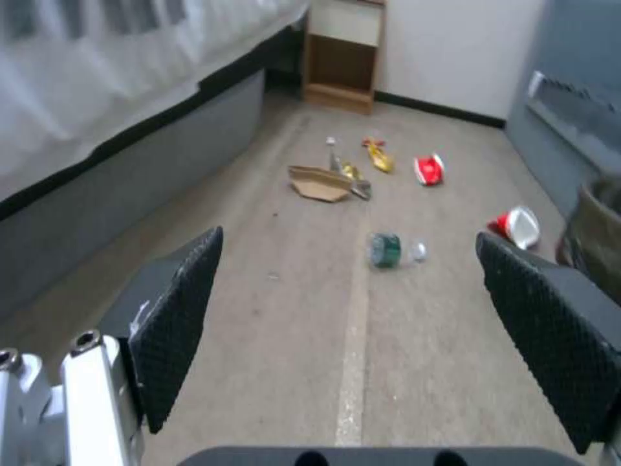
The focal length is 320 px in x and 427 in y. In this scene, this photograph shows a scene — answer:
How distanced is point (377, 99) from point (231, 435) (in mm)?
1808

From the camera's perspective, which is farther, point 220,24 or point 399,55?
point 399,55

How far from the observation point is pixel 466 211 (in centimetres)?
108.2

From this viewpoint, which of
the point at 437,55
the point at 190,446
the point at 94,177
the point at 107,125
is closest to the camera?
the point at 190,446

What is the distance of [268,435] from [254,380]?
8.0 centimetres

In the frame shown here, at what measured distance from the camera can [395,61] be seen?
1869 mm

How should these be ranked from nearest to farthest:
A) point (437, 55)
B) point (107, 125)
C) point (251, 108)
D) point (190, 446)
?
point (190, 446), point (107, 125), point (251, 108), point (437, 55)

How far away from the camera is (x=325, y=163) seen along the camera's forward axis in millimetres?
1211

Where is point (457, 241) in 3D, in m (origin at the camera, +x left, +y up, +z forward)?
(-0.439, -0.012, 0.945)

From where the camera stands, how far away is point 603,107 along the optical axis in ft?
3.336

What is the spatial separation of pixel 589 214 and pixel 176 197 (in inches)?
37.44

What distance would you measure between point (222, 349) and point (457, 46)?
1823mm

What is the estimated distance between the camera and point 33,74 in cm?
38.5

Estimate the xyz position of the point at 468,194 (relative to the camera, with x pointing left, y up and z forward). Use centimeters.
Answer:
(-59.1, 11.7, 118.7)

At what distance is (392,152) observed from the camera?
1.383m

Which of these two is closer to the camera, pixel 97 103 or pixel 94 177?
pixel 97 103

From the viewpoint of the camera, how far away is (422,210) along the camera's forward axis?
3.437 ft

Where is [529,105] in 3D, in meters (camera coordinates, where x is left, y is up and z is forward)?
(-1.050, 0.472, 1.510)

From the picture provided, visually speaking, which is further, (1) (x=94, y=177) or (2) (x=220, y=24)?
(2) (x=220, y=24)

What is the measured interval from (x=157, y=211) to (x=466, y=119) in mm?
1793

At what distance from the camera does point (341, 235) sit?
880mm

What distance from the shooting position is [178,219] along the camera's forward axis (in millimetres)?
825

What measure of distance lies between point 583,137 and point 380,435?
1.117 m
